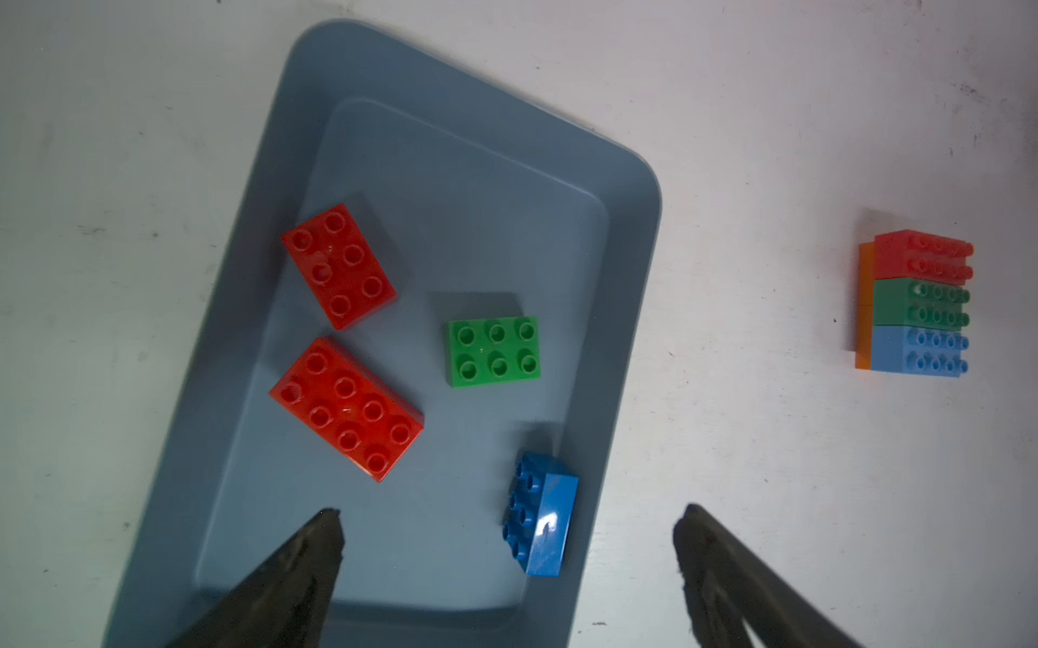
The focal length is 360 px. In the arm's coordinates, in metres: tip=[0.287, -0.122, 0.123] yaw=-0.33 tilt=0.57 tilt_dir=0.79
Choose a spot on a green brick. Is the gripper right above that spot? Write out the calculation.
Green brick: at (492, 347)
Where the gripper would land: (458, 422)
Offset right in the image ≈ 0.015 m
Offset up in the image ≈ 0.041 m
Image right, in the arm's axes = (cos(yaw), sin(yaw)) = (cos(-0.33), sin(-0.33)) = (0.946, -0.324)
Image up, in the arm's axes = (-sin(yaw), cos(yaw)) = (0.324, 0.946)
Move = offset right * image right + offset up * image up = 0.015 * (0.946, -0.324) + 0.041 * (0.324, 0.946) = (0.027, 0.034) m
Target = tip + move = (0.287, -0.122) + (0.027, 0.034) = (0.314, -0.088) m
Distance to move = sqrt(0.027^2 + 0.034^2) = 0.043 m
Lined up (within 0.02 m)? 0.043 >= 0.02, so no
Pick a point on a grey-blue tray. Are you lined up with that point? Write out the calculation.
Grey-blue tray: at (506, 210)
Where the gripper would land: (458, 422)
Offset right in the image ≈ 0.027 m
Offset up in the image ≈ 0.115 m
Image right, in the arm's axes = (cos(yaw), sin(yaw)) = (cos(-0.33), sin(-0.33)) = (0.946, -0.324)
Image up, in the arm's axes = (-sin(yaw), cos(yaw)) = (0.324, 0.946)
Move = offset right * image right + offset up * image up = 0.027 * (0.946, -0.324) + 0.115 * (0.324, 0.946) = (0.063, 0.100) m
Target = tip + move = (0.287, -0.122) + (0.063, 0.100) = (0.350, -0.022) m
Distance to move = sqrt(0.063^2 + 0.100^2) = 0.118 m
Lined up (within 0.02 m)? 0.118 >= 0.02, so no
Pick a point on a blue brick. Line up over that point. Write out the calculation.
Blue brick: at (910, 349)
Where the gripper would land: (458, 422)
Offset right in the image ≈ 0.311 m
Offset up in the image ≈ 0.036 m
Image right, in the arm's axes = (cos(yaw), sin(yaw)) = (cos(-0.33), sin(-0.33)) = (0.946, -0.324)
Image up, in the arm's axes = (-sin(yaw), cos(yaw)) = (0.324, 0.946)
Move = offset right * image right + offset up * image up = 0.311 * (0.946, -0.324) + 0.036 * (0.324, 0.946) = (0.306, -0.067) m
Target = tip + move = (0.287, -0.122) + (0.306, -0.067) = (0.593, -0.189) m
Distance to move = sqrt(0.306^2 + (-0.067)^2) = 0.313 m
Lined up already (within 0.02 m)? 0.313 >= 0.02, so no
